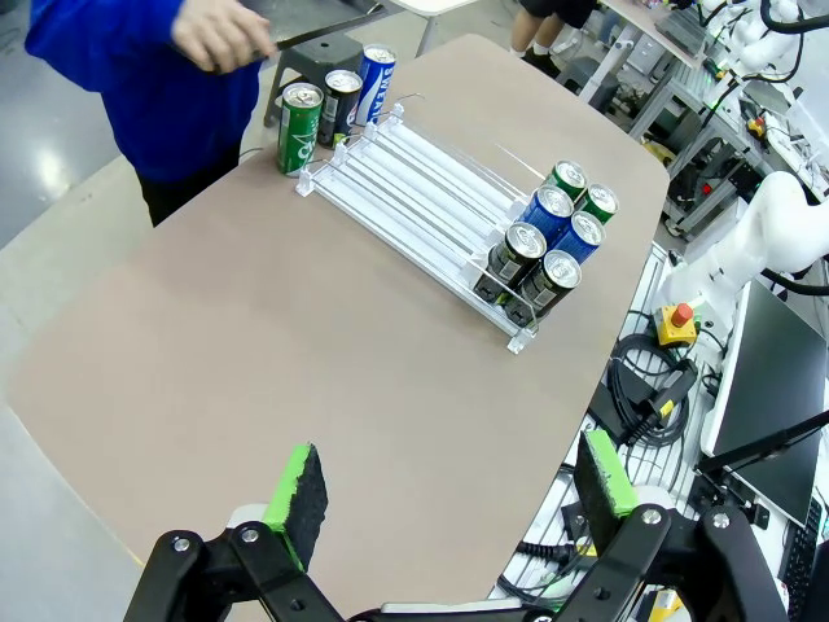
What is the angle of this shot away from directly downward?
~32 degrees.

